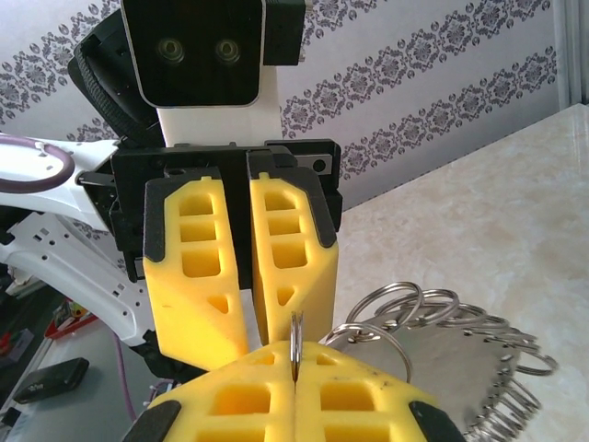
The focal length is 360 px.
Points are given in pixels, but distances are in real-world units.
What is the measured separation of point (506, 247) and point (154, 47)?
0.511 meters

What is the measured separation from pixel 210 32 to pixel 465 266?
18.89 inches

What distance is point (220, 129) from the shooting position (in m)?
0.149

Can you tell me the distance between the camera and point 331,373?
7.3 cm

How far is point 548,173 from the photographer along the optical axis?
1.825ft

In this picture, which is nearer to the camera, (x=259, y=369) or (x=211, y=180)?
(x=259, y=369)

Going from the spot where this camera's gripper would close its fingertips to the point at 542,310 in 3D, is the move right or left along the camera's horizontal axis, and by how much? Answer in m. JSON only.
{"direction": "right", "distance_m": 0.280}

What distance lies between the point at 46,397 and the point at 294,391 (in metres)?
0.864

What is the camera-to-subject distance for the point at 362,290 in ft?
1.821

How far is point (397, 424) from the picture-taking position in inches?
2.25

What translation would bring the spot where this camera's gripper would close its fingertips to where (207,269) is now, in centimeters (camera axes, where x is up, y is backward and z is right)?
(2.2, -1.4, -2.6)

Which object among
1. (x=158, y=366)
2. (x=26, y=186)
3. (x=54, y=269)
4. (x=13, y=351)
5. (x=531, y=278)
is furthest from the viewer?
(x=13, y=351)

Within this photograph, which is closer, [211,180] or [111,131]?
[211,180]

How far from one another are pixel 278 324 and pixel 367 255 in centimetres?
53.1

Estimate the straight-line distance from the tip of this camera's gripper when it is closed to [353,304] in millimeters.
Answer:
465

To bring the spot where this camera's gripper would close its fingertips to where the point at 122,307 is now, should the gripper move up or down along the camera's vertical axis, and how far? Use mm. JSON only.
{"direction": "down", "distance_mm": 65}

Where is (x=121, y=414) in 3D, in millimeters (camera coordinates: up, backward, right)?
(-311, -588, -284)

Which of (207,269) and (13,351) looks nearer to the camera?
(207,269)

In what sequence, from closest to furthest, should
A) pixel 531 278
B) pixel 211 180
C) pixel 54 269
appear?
pixel 211 180 → pixel 54 269 → pixel 531 278

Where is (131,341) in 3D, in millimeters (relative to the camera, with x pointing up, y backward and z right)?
(-147, -453, -206)

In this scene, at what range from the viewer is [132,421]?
565 mm

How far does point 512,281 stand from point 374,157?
0.367 m

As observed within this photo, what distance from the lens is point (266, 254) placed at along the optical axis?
0.349ft

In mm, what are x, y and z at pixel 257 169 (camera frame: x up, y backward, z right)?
(20, -132, -14)

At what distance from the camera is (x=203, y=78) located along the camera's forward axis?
0.126 m

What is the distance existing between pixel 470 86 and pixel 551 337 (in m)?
0.479

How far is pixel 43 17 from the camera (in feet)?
1.802
